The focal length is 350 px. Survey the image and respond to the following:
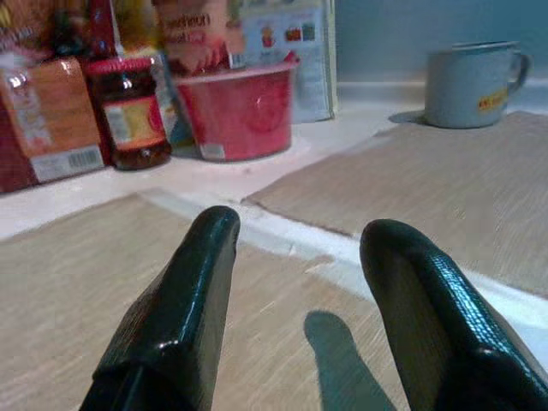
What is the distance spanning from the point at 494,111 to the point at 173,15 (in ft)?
1.153

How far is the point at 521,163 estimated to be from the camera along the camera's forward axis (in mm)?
267

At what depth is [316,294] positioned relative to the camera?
6.01 inches

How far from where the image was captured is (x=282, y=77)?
0.336m

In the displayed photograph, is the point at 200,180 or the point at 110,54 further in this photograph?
the point at 110,54

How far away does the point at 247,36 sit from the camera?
437 mm

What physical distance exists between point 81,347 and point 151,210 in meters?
0.134

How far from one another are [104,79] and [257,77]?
0.149 meters

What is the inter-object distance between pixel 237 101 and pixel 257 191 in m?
0.103

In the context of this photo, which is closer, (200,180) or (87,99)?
(200,180)

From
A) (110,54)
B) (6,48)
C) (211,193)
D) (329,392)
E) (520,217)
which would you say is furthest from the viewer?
(110,54)

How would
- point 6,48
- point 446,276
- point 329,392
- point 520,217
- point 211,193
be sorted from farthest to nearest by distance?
point 6,48 > point 211,193 > point 520,217 > point 329,392 > point 446,276

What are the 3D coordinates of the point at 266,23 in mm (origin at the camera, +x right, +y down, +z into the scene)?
(-13, -222, 426)

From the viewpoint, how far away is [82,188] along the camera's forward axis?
0.330 metres

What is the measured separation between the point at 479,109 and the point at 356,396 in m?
0.354

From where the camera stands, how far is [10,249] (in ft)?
0.733

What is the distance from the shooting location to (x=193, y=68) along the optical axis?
36.8 centimetres

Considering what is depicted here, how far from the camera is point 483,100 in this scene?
0.358 m

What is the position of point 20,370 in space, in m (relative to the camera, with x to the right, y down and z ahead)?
(-0.097, 0.062, 0.130)

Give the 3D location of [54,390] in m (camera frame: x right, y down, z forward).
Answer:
(-0.078, 0.065, 0.120)

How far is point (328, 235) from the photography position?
201 mm

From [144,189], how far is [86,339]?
18.4 cm

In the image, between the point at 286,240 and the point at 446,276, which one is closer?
the point at 446,276
